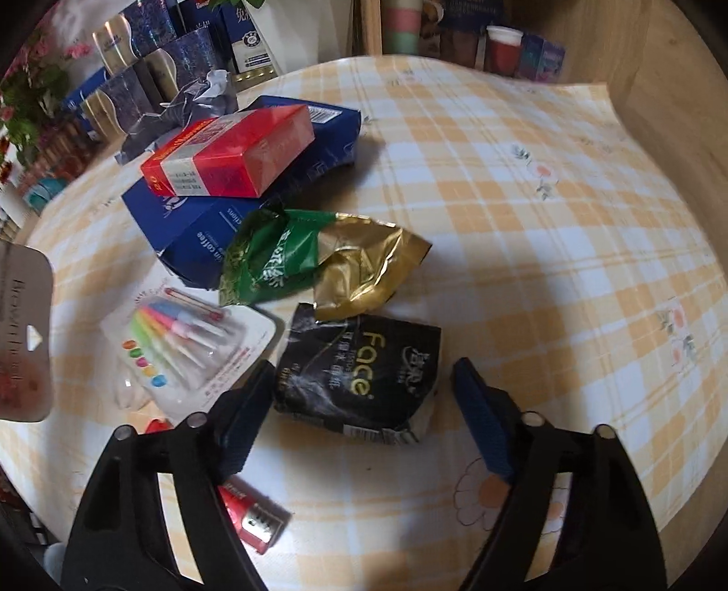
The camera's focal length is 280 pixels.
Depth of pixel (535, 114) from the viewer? The camera is 25.0 cm from pixel (535, 114).
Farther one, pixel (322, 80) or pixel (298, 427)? It would be pixel (322, 80).
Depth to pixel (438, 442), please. Approximately 10.8 cm.
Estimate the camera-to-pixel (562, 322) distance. Approximately 12.9 cm.
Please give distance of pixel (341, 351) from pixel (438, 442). It's about 5.9 cm.
